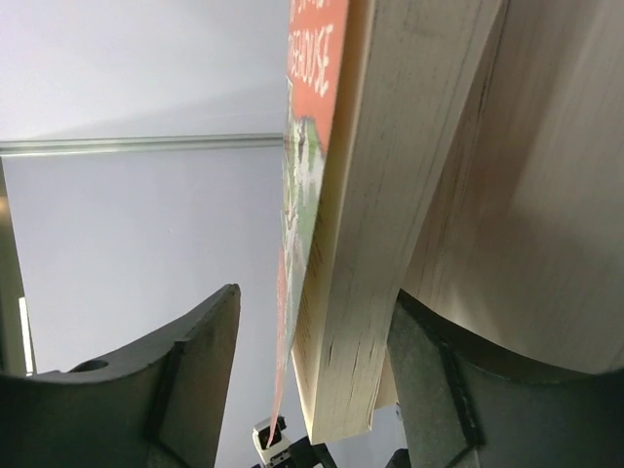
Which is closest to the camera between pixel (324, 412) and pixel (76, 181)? pixel (324, 412)
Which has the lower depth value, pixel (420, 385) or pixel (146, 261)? pixel (420, 385)
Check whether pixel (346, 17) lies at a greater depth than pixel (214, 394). no
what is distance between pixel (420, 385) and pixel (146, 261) 971 mm
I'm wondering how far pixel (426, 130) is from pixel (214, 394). 86 mm
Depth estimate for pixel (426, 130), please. 86 mm
